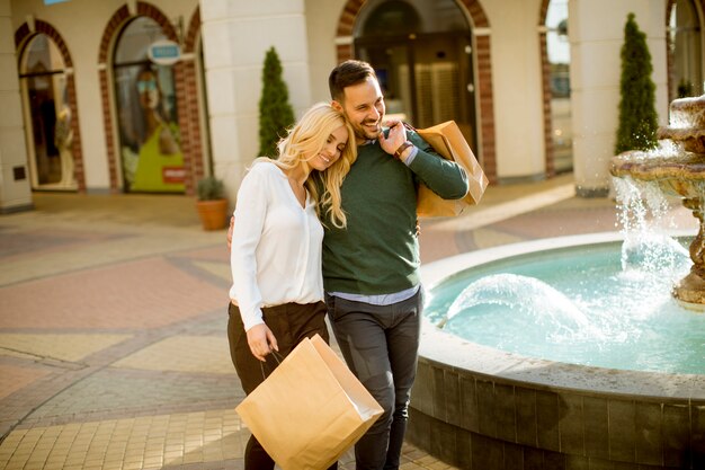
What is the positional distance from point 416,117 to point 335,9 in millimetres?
2567

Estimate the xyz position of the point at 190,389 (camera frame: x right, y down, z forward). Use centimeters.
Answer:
(-106, 101, 639)

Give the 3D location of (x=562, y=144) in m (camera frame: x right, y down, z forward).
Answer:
(3.93, -1.68, 18.30)

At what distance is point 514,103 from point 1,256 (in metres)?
8.87

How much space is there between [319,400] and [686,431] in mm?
1516

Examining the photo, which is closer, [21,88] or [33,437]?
[33,437]

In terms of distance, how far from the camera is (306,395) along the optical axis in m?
3.44

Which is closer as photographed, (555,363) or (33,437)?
(555,363)

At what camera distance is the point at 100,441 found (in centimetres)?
551

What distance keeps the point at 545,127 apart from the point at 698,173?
11925 mm

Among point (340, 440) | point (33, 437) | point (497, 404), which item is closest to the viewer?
point (340, 440)

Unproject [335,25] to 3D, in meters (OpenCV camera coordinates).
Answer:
(-0.30, -3.60, 16.83)

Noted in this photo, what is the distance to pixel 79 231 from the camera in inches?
595

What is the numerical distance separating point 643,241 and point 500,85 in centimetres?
979

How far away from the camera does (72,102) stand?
822 inches

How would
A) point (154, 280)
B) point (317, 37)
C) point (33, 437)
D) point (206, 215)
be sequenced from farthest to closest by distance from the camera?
point (317, 37), point (206, 215), point (154, 280), point (33, 437)

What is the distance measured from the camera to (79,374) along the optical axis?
6.99m

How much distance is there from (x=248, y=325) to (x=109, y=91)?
57.5 ft

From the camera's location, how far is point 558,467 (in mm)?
4188

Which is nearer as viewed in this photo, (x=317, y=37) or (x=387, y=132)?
(x=387, y=132)

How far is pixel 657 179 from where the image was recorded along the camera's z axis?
5953mm

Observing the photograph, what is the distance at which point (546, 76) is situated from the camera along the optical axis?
56.6 feet

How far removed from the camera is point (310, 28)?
1667cm
